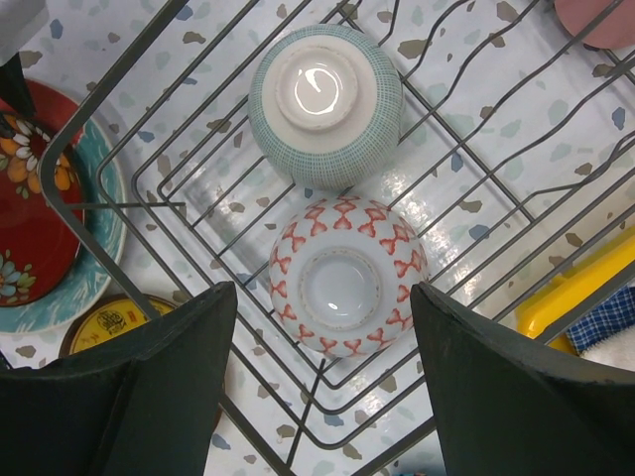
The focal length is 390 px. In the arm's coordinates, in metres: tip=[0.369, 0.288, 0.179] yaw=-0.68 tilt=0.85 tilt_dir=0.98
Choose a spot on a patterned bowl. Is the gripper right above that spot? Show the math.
Patterned bowl: pixel (347, 262)
Where the gripper would land: (338, 270)
Gap right in the picture ≈ 0.005 m
Gap up in the picture ≈ 0.004 m
Picture right, in the arm's axes = (cos(yaw), sin(yaw)) = (cos(-0.68), sin(-0.68)) = (0.778, -0.629)
Picture up, in the arm's axes = (-sin(yaw), cos(yaw)) = (0.629, 0.778)
Move = gap right × picture right + gap up × picture up = 0.005 × (0.778, -0.629) + 0.004 × (0.629, 0.778) = (0.006, 0.000) m
Target = tip + move = (0.369, 0.288) + (0.006, 0.000) = (0.375, 0.288) m
Distance to move = √(0.006² + 0.000²) = 0.006 m
Lined up (within 0.02 m)? 0.006 < 0.02, so yes
